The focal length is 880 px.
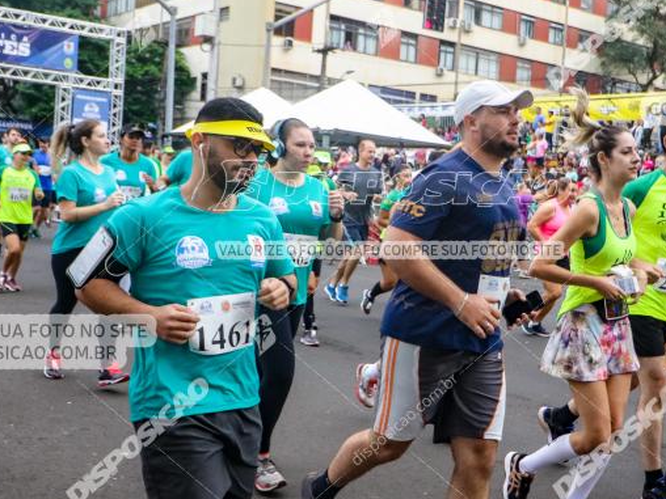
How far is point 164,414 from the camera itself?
9.17 feet

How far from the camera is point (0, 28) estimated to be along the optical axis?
2069 cm

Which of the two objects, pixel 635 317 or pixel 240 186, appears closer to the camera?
pixel 240 186

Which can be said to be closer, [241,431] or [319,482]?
[241,431]

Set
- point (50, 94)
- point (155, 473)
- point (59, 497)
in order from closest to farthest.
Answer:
point (155, 473) → point (59, 497) → point (50, 94)

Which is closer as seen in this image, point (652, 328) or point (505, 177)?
point (505, 177)

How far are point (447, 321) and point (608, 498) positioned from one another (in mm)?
2006

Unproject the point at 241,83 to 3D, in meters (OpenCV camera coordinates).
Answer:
(-3.89, -7.15, 38.08)

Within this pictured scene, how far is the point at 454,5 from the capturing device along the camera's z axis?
145ft

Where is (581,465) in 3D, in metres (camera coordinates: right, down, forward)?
(1.19, 1.04, 4.15)

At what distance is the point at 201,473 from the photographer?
270cm

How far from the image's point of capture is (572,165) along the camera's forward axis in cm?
1801

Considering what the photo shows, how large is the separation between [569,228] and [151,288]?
2.16 meters

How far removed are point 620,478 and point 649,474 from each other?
1.78ft

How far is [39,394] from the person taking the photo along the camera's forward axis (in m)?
6.32

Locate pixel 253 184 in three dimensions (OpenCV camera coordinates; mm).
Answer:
(-439, -366, 4944)

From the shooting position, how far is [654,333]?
4.66 meters

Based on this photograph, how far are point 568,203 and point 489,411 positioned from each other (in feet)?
25.5

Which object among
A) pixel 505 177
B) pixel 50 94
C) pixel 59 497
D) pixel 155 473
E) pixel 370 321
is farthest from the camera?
pixel 50 94

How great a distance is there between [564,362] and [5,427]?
11.2 feet

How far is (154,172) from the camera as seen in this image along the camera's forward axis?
7863mm

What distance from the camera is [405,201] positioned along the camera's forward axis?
11.2 feet

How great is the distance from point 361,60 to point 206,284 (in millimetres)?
39643
